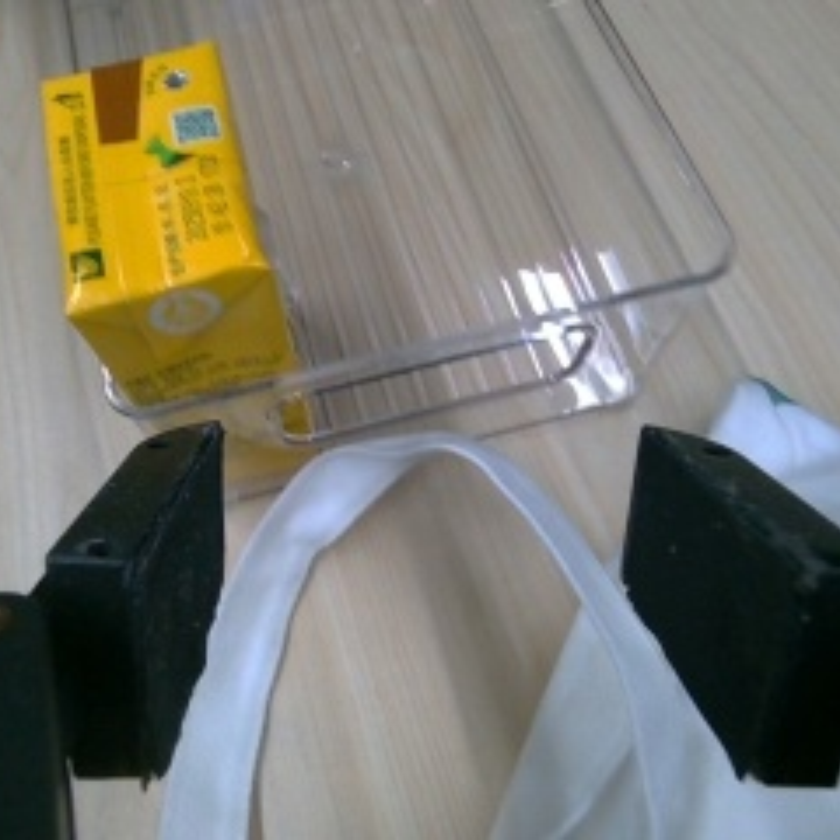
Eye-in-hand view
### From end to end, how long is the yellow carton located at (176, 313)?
7.4 cm

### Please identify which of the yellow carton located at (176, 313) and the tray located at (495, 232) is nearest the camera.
the yellow carton

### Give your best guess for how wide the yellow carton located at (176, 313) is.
3.7 cm

